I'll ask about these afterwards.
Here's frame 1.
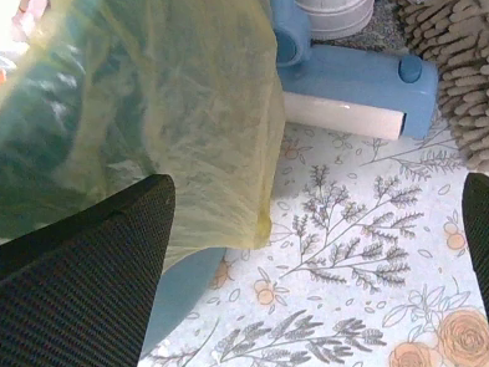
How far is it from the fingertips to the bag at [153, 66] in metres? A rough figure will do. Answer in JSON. {"result_m": 0.06}
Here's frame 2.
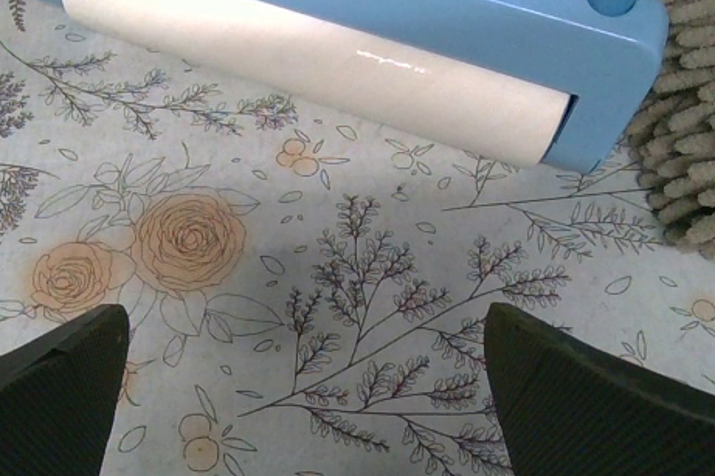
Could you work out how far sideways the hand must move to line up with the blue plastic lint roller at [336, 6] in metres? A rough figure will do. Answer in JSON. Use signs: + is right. {"right_m": 0.01}
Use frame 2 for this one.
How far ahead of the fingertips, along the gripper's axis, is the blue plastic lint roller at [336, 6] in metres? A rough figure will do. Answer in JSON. {"result_m": 0.10}
